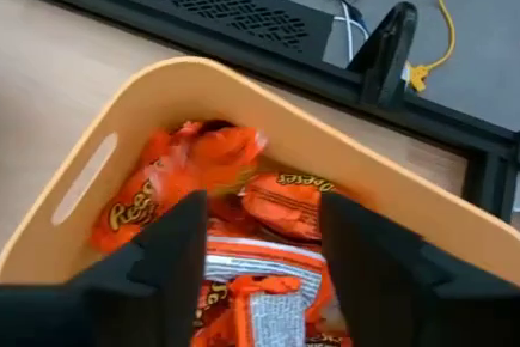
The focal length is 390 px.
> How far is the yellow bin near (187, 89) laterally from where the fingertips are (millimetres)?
31 mm left
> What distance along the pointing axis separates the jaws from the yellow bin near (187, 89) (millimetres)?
88 mm
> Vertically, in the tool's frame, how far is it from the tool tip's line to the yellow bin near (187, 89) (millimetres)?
10 mm up
